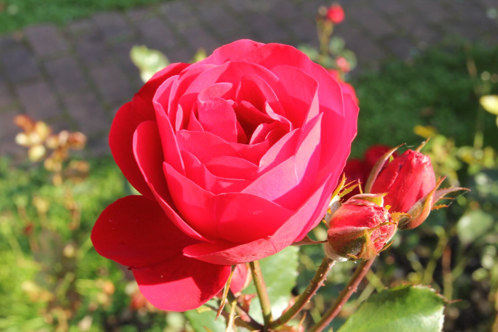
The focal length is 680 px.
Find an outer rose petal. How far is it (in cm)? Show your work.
Position in the image: (268, 242)
Opposite edges: (188, 256), (335, 182)
Span in the image = sqrt((335 - 188)**2 + (256 - 182)**2) = 165 px
Real span ~ 4.7 cm
Depth = focal length * real span / span in the image = 680 * 4.7 / 165 = 19.4 cm
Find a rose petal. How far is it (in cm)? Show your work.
Position in the image: (156, 254)
Opposite edges: (104, 210), (209, 299)
Span in the image = sqrt((209 - 104)**2 + (299 - 210)**2) = 138 px
Real span ~ 4.2 cm
Depth = focal length * real span / span in the image = 680 * 4.2 / 138 = 20.7 cm
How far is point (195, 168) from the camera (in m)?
0.20
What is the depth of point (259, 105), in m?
0.21
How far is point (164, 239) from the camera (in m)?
0.21
